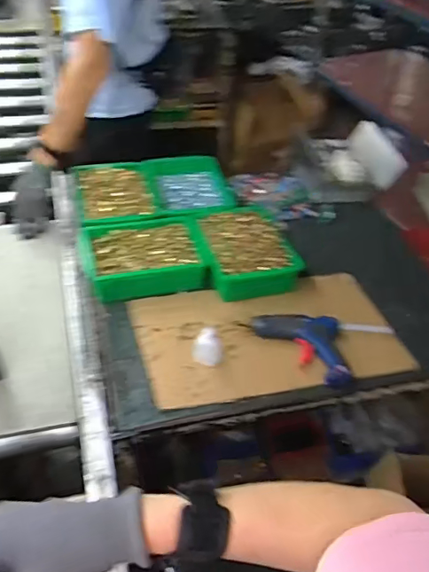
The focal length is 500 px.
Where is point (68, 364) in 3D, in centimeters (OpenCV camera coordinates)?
(-27.7, 15.1, 93.8)

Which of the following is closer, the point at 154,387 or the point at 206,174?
the point at 154,387

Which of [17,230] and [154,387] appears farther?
[17,230]

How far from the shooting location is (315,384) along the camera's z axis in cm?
88.1

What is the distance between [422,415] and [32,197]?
3.692ft

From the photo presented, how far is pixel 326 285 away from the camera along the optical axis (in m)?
1.112

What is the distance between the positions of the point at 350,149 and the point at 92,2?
80.4 cm

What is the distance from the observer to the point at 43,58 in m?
2.167

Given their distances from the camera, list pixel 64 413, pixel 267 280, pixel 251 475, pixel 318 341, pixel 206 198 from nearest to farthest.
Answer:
pixel 64 413
pixel 318 341
pixel 267 280
pixel 251 475
pixel 206 198

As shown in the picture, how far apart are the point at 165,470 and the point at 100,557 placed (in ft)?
3.128

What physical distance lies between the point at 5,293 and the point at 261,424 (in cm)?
65.9

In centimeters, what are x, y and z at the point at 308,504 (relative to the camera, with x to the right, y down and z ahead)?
(6.7, 15.6, 34.2)

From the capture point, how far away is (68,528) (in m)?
0.290

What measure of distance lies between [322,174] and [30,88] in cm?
129.2

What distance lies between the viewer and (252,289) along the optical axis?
3.483 feet

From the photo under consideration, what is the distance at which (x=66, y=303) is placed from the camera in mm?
1062

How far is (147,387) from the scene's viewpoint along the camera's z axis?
2.886 feet

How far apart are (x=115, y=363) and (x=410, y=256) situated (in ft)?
2.893

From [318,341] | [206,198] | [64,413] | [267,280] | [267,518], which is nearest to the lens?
[267,518]

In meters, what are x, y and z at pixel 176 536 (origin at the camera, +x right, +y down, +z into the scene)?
(-0.025, 0.164, 0.310)

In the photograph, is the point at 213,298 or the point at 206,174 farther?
the point at 206,174

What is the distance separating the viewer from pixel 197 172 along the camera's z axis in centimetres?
137.5

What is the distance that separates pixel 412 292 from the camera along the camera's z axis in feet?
4.436
